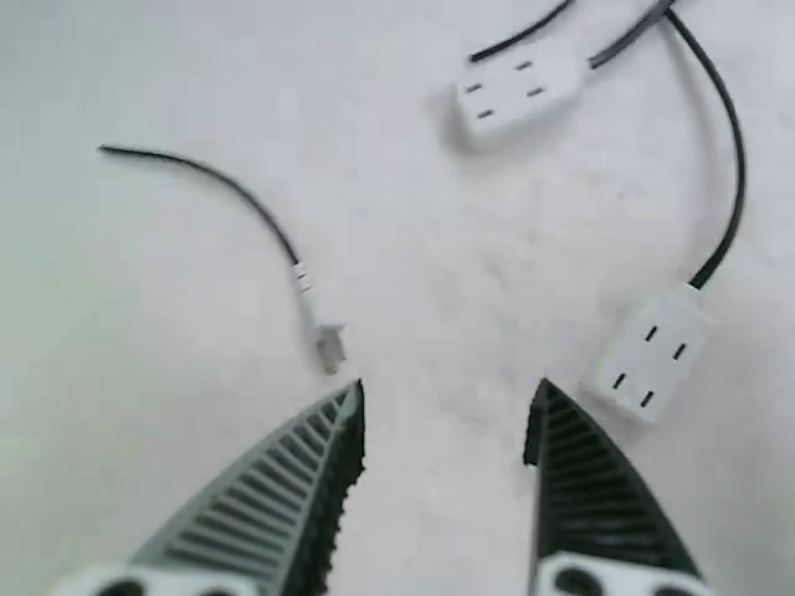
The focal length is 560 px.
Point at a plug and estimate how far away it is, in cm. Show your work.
Pixel: (655, 348)
Edge pixels: (619, 407), (691, 287)
Size in the image = sqrt((691 - 619)^2 + (407 - 287)^2) = 140 px
Real size ≈ 5.7 cm
Distance from the camera = focal length * real size / size in the image = 560 * 5.7 / 140 = 22.8 cm
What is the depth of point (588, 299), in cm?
23.7
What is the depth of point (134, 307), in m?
0.279
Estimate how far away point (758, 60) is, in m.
0.227
